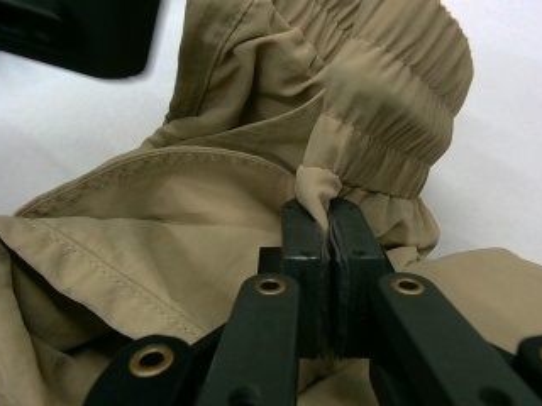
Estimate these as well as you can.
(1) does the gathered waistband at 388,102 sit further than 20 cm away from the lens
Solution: No.
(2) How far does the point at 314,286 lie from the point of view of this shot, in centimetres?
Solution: 7.8
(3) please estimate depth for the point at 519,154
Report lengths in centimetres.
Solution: 20.0
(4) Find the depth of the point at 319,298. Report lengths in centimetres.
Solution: 7.9
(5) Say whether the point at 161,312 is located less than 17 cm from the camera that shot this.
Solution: Yes.
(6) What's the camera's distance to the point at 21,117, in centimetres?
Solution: 23.6
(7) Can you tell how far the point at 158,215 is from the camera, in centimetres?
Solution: 14.5
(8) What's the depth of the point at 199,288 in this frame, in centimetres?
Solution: 10.9
